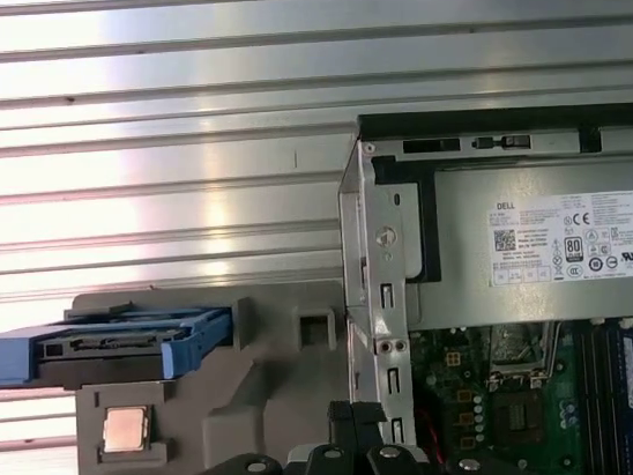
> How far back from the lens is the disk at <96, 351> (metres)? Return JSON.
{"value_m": 0.220}
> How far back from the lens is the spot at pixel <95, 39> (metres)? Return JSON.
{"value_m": 0.391}
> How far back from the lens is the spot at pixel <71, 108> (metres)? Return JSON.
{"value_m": 0.388}
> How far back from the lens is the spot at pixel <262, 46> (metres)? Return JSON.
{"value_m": 0.391}
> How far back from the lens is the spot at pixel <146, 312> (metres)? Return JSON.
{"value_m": 0.361}
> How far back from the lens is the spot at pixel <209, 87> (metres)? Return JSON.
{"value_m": 0.389}
